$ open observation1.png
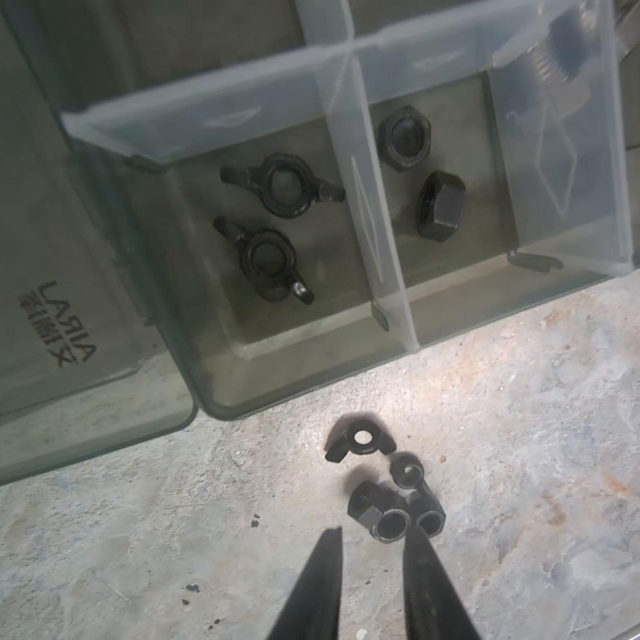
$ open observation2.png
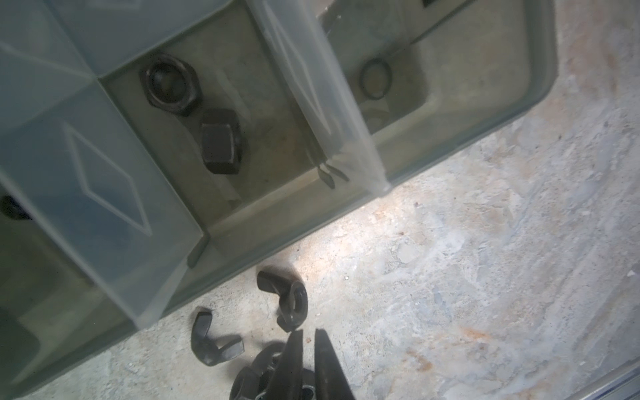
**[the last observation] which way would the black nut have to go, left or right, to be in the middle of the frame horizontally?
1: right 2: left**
1

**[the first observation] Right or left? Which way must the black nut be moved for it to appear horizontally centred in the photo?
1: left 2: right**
1

